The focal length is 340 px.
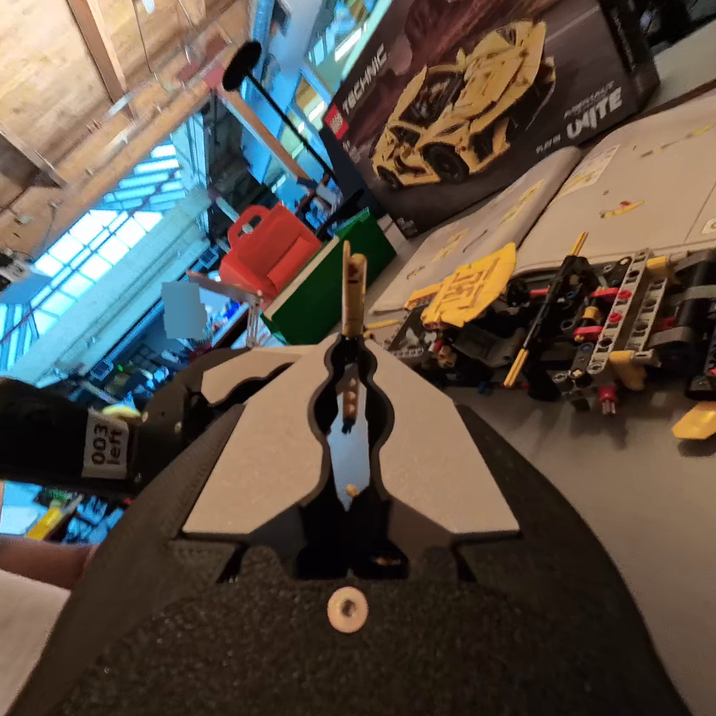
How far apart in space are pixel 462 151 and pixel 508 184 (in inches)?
3.11

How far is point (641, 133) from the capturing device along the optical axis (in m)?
0.314

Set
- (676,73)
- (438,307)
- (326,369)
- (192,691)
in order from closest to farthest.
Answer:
(192,691)
(326,369)
(438,307)
(676,73)

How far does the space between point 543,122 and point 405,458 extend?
0.500 m

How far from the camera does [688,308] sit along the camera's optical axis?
152mm

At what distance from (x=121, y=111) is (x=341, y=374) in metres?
6.132

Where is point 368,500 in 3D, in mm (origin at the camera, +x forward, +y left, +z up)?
(246, -7, -106)

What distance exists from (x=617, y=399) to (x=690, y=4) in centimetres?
205.9

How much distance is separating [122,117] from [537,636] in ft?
20.362

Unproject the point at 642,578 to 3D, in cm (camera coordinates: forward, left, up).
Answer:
(12.1, -10.3, -8.1)

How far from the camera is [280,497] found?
0.223ft

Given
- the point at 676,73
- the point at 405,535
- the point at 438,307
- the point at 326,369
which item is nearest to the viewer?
the point at 405,535

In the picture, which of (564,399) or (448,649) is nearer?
(448,649)

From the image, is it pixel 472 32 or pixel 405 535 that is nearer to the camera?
pixel 405 535

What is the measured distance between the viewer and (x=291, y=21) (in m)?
4.952

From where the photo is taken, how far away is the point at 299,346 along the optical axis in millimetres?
180

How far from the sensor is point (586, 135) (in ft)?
1.332

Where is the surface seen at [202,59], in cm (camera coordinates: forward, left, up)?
(473.1, 207.2, 393.3)

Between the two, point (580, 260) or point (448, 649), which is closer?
point (448, 649)

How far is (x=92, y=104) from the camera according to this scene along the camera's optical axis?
4184 millimetres

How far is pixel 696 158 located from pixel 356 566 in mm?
367

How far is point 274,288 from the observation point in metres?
1.178

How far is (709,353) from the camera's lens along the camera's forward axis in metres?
0.138
